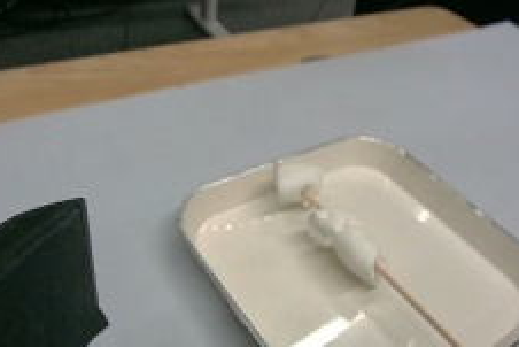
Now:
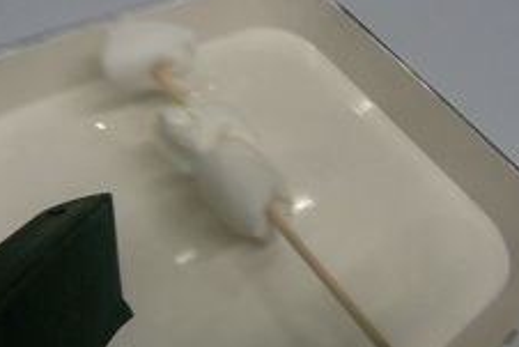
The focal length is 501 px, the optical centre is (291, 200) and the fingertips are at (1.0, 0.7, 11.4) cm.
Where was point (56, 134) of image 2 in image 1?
[240, 227]
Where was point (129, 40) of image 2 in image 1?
[291, 172]
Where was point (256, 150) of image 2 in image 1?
[366, 232]
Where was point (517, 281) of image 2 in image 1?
out of view
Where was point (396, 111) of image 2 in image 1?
[445, 216]
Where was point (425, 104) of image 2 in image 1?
[464, 210]
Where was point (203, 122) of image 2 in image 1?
[336, 217]
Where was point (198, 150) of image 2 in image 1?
[335, 231]
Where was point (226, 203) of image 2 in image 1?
[353, 260]
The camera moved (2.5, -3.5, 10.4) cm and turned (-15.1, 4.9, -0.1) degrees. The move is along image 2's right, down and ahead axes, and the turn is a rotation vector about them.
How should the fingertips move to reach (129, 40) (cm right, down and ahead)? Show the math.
In image 1: (291, 172)
Lens distortion: small
Corrected for the turn = (291, 172) rotated by (15.1, -4.9, 0.1) degrees = (247, 34)
Parallax in x = 247 - 129 = 118 px
Pixels from centre = 247 - 291 = -44 px
Depth = (focal length * move right - pixels from centre * move ahead) / parallax = (501 * 2.5 - (-44) * 10.4) / 118 = (1252.5 - (-457.6)) / 118 = 1710.1 / 118 = 14.5 cm
Right of the camera = (x - centre x) * depth / focal length = (129 - 291) * 14.5 / 501 = -4.7 cm
Down from the camera = (y - centre y) * depth / focal length = (40 - 200) * 14.5 / 501 = -4.6 cm
From the fingertips = (right, down, depth) - fingertips = (-4.7, -4.6, 14.5) - (1.0, 0.7, 11.4) = (-5.7, -5.3, 3.1) cm
Would closing now pinch that exact spot? no
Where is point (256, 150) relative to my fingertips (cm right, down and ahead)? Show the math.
In image 1: (366, 232)
Lens distortion: small
Corrected for the turn = (366, 232) rotated by (15.1, -4.9, 0.1) degrees = (323, 99)
Parallax in x = 323 - 256 = 67 px
Pixels from centre = 323 - 291 = 32 px
Depth = (focal length * move right - pixels from centre * move ahead) / parallax = (501 * 2.5 - 32 * 10.4) / 67 = (1252.5 - 332.8) / 67 = 919.7 / 67 = 13.7 cm
Right of the camera = (x - centre x) * depth / focal length = (256 - 291) * 13.7 / 501 = -1.0 cm
Down from the camera = (y - centre y) * depth / focal length = (150 - 200) * 13.7 / 501 = -1.4 cm
From the fingertips = (right, down, depth) - fingertips = (-1.0, -1.4, 13.7) - (1.0, 0.7, 11.4) = (-2.0, -2.1, 2.3) cm
Would closing now pinch that exact spot? no
